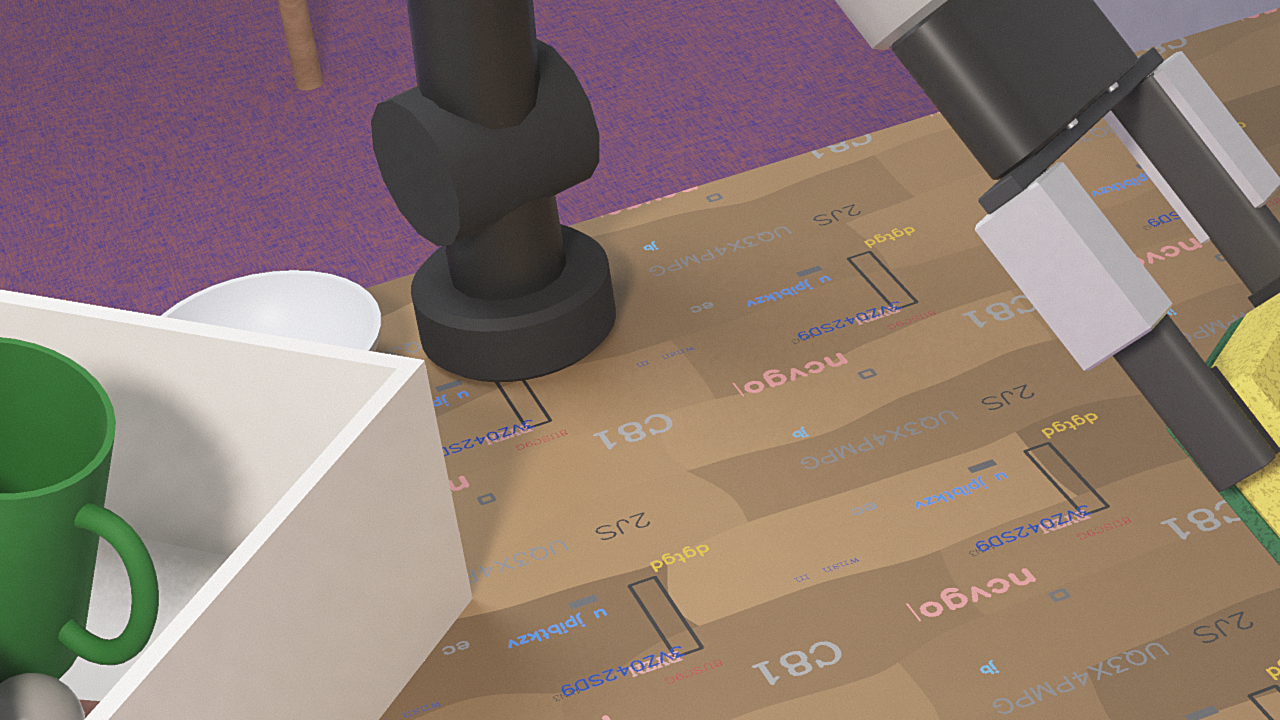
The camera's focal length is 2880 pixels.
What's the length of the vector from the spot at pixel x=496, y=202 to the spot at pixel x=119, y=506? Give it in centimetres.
approx. 21 centimetres

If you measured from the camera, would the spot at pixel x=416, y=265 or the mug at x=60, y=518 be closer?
the mug at x=60, y=518

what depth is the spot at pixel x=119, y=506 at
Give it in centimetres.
approx. 125 centimetres

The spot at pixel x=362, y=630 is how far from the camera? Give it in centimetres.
approx. 112 centimetres

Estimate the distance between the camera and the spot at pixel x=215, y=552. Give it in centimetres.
approx. 124 centimetres

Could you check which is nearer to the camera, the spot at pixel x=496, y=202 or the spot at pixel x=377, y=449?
the spot at pixel x=377, y=449

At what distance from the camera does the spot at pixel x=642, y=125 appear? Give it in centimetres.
approx. 277 centimetres

